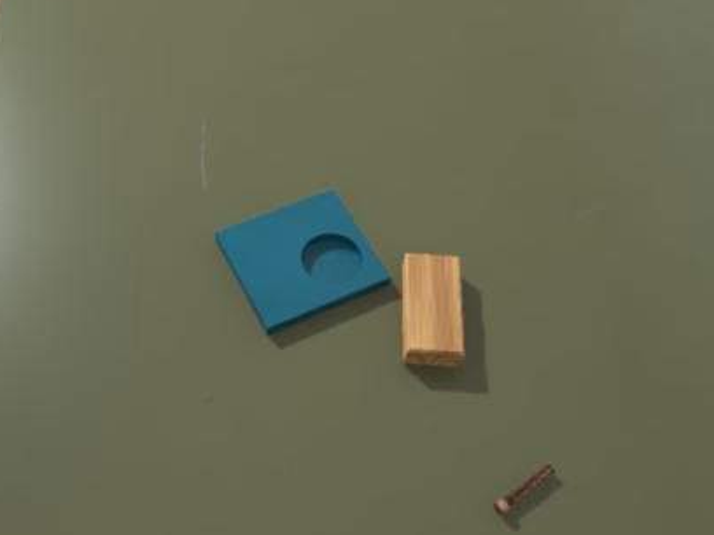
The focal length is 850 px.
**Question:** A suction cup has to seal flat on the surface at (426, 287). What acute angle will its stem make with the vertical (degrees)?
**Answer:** 0

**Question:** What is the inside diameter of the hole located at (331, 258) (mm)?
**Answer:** 34

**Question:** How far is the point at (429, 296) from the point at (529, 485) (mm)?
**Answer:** 108

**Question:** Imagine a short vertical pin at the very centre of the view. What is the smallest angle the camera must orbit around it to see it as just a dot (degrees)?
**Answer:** 34

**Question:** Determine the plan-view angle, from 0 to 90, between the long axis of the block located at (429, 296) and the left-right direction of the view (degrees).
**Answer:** 89

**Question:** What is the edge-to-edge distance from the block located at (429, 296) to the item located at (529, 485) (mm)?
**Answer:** 65

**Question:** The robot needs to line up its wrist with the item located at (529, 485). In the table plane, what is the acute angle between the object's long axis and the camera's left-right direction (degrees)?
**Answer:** 38

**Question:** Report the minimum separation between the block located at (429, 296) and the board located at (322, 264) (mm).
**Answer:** 7

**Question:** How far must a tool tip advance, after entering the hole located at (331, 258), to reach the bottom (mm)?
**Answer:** 7

